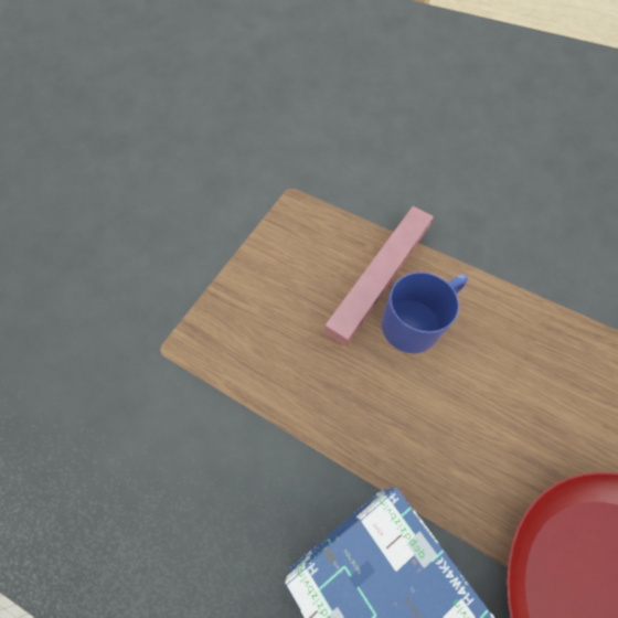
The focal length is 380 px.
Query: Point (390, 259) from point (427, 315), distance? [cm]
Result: 8
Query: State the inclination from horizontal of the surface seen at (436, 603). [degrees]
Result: 0
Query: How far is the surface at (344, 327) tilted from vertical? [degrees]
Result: 90
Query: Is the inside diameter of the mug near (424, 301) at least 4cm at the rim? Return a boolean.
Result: true
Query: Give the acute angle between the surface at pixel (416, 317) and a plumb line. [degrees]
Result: 90
